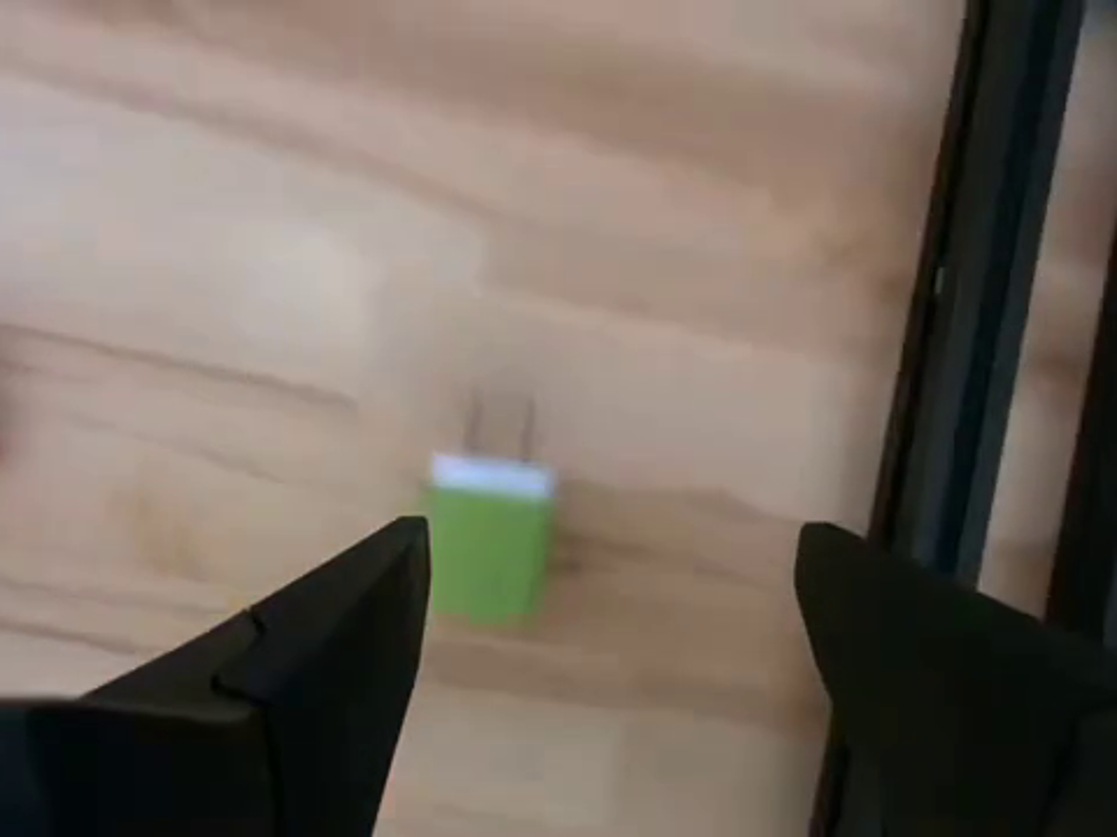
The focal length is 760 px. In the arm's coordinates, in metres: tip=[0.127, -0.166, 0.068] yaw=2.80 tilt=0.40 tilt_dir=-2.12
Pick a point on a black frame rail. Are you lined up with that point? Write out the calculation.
Black frame rail: at (964, 349)
Spot straight below the gripper: (553, 506)
Gap right in the image ~ 0.104 m
Gap up in the image ~ 0.041 m
Image right, in the arm's axes = (cos(yaw), sin(yaw)) = (cos(2.80), sin(2.80)) = (-0.942, 0.335)
Image up, in the arm's axes = (-sin(yaw), cos(yaw)) = (-0.335, -0.942)
Move = gap right * image right + gap up * image up = 0.104 * (-0.942, 0.335) + 0.041 * (-0.335, -0.942) = (-0.112, -0.004) m
Goal = tip + move = (0.127, -0.166) + (-0.112, -0.004) = (0.015, -0.170) m
Distance to move = sqrt((-0.112)**2 + (-0.004)**2) = 0.112 m
Lined up (within 0.02 m)? 0.112 >= 0.02, so no
